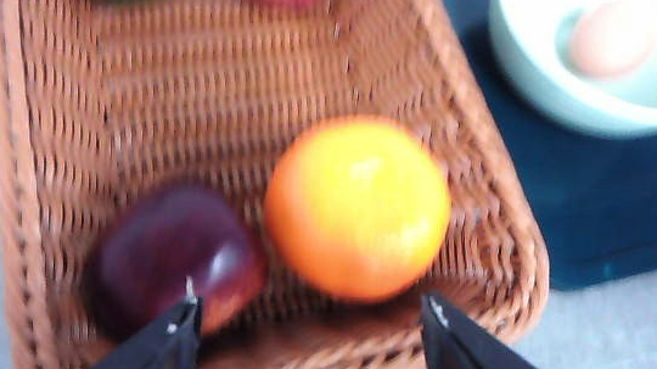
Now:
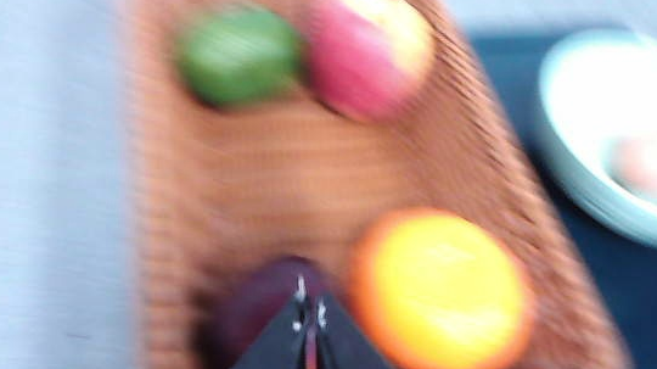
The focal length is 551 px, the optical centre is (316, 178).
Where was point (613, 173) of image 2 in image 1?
[565, 56]
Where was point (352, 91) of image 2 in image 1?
out of view
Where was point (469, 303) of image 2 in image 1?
[386, 219]
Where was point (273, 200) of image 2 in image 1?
[178, 108]
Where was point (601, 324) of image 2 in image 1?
[532, 230]
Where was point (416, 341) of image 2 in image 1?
[329, 264]
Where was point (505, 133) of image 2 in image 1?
[438, 17]
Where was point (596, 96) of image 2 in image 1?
out of view
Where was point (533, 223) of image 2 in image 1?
[465, 120]
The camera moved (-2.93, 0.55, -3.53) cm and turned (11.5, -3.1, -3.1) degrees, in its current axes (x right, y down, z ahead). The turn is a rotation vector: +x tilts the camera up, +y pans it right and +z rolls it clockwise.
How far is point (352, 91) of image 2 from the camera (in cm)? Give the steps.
Same point in image 1: out of view, so can't triangulate
Depth by eye ~ 32.8 cm
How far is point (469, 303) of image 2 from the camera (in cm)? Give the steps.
Same point in image 1: (386, 219)
Lens distortion: small
Corrected for the turn = (386, 219) rotated by (-11.5, 3.1, 3.1) degrees = (414, 339)
Disparity in x = 414 - 469 = -55 px
Pixels from centre = 414 - 316 = 98 px
Depth = (focal length * move right - pixels from centre * move ahead) / disparity = (551 * (-2.93) - 98 * (-3.53)) / (-55) = (-1614.43 - (-345.94)) / (-55) = -1268.49 / (-55) = 23.1 cm
